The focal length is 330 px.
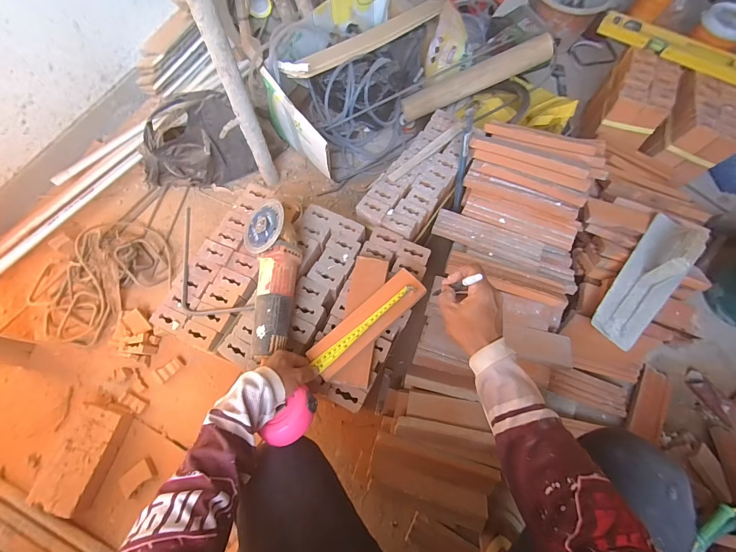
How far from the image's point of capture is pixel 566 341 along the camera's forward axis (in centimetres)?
59.9

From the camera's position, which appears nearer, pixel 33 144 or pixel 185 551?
pixel 185 551

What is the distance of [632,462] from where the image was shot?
0.397 meters

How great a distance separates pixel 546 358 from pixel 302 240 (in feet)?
1.683

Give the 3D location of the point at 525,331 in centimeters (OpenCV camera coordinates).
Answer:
(30.1, 10.6, 62.5)

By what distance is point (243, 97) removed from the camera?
729 millimetres

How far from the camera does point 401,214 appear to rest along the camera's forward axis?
0.688 meters

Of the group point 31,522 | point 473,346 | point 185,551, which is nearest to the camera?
point 185,551

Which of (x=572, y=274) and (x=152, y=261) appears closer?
(x=572, y=274)

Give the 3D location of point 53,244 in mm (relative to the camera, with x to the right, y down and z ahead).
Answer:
(-820, -83, 852)

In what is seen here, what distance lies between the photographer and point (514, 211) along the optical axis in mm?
716

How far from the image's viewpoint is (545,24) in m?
1.109

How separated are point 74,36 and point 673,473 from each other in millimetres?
1510

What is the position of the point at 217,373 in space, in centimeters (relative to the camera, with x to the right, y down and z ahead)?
(-36.2, 23.4, 78.6)

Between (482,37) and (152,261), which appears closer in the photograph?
(152,261)

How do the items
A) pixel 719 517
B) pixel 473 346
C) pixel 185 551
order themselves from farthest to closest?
pixel 719 517 > pixel 473 346 > pixel 185 551

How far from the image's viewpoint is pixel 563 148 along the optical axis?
2.268 ft

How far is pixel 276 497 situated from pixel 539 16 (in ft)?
4.962

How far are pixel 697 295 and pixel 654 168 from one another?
0.365 meters

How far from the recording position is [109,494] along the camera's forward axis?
686 millimetres

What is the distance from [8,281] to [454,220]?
1.131 meters

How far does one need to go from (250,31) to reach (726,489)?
5.303 feet

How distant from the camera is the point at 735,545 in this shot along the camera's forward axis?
1.586 feet
